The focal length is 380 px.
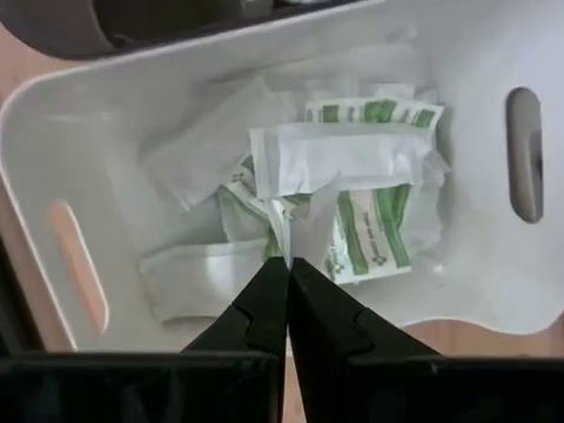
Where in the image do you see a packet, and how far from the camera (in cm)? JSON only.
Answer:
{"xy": [349, 154], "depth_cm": 17.9}

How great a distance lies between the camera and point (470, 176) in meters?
0.201

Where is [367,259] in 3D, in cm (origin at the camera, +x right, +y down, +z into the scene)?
(3.9, 2.2, 17.9)

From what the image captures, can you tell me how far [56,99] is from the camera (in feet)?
0.432

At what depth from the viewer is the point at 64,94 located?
0.430 feet

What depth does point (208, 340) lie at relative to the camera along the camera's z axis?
0.201 ft

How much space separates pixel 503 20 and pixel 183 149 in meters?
0.144

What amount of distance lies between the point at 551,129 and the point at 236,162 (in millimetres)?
129

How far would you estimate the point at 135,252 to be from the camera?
20.1cm

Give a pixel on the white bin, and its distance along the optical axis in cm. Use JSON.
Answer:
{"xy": [33, 131], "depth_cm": 13.0}

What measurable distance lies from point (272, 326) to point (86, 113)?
0.478 feet

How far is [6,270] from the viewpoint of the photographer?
19.1 centimetres

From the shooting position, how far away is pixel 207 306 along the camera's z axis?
7.79 inches

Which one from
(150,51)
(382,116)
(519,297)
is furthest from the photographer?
(382,116)

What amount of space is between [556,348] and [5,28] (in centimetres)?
37.8

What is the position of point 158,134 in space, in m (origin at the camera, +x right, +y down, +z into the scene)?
(-0.063, -0.039, 0.190)

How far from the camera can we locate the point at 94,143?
17.8 cm

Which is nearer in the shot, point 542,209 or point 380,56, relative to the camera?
point 542,209

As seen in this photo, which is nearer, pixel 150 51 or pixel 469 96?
pixel 150 51
